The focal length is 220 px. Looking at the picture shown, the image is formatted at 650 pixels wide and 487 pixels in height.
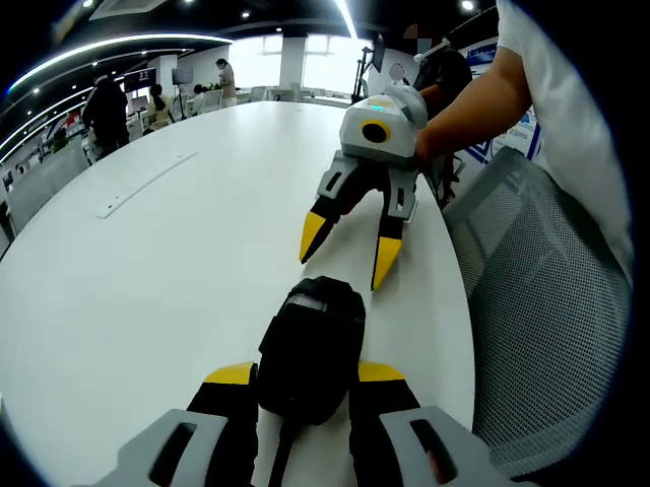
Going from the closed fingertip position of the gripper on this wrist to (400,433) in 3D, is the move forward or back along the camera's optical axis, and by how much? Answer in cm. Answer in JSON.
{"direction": "back", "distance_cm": 6.9}

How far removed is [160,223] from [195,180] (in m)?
0.133

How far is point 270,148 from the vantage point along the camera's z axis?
18.54 inches

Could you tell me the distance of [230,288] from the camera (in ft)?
0.643

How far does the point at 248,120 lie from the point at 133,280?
32.57 inches

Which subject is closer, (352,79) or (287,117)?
(287,117)

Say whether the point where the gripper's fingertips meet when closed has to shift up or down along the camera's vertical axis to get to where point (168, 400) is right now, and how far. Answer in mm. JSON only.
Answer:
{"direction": "down", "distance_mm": 56}

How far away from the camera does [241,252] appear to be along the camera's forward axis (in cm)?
23.0

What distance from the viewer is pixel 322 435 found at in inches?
4.57

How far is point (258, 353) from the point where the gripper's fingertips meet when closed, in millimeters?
66

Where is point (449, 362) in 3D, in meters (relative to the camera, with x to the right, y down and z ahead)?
(0.128, 0.100, 0.156)

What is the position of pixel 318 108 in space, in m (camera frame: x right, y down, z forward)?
(0.026, -0.934, 1.108)

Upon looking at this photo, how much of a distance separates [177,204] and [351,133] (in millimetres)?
281

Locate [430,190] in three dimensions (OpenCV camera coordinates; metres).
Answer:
(0.249, -0.145, 0.398)

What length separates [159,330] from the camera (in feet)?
0.507

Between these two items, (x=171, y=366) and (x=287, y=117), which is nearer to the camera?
(x=171, y=366)

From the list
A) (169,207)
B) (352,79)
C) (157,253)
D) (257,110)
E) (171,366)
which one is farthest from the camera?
(352,79)

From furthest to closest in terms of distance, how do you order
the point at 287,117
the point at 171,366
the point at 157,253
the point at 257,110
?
the point at 257,110
the point at 287,117
the point at 157,253
the point at 171,366

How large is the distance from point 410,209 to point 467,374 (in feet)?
0.582

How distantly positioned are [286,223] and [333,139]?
1.430 feet

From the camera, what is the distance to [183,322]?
0.165 metres

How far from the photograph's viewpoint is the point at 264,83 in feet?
12.770

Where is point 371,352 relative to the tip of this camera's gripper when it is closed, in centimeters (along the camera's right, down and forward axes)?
(4.5, 2.2, 5.0)

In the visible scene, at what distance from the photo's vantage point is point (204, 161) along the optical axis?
407 millimetres

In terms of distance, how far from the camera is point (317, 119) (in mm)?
799

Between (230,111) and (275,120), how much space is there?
496 mm
